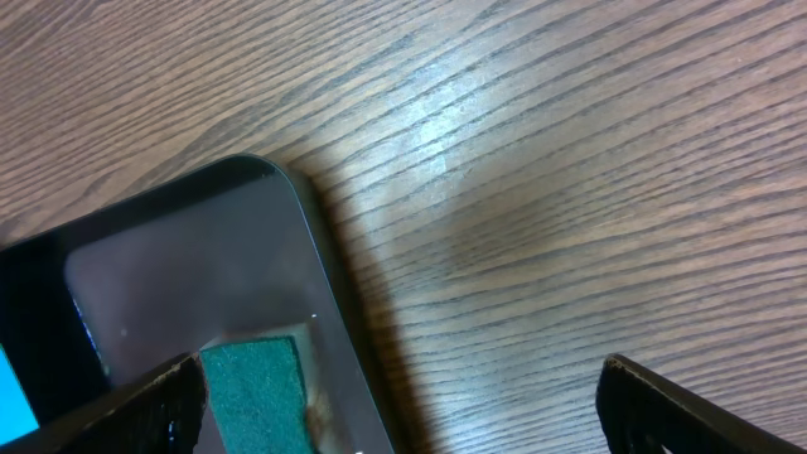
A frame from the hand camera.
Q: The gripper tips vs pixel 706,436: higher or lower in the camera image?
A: Higher.
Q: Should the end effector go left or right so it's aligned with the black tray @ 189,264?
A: Left.
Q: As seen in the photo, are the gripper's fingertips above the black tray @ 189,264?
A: No.
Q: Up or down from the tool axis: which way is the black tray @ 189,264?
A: Down.
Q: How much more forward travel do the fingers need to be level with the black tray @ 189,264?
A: 12.9 centimeters.
